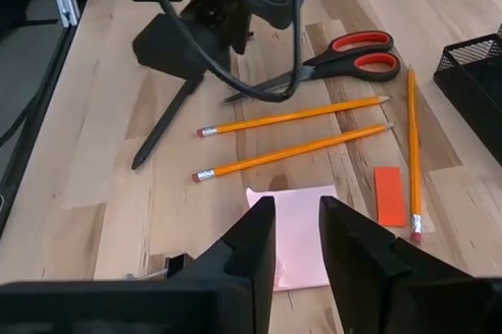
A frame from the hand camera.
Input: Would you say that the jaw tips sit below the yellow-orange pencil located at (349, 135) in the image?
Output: Yes.
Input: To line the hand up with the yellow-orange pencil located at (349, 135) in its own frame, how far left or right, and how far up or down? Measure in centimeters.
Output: It's 6.0 centimetres to the right and 3.6 centimetres down.
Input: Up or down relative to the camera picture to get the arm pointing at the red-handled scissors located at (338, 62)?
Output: Shift up.
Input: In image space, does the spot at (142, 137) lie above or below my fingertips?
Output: In the shot, the spot at (142, 137) is above the fingertips.
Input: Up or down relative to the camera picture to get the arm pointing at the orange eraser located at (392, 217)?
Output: Shift down.
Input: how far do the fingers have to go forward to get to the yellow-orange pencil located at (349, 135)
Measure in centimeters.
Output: I'd say 18.7 centimetres.
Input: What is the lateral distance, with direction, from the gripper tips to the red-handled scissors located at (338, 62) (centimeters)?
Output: About 6.0 centimetres to the right, I think.
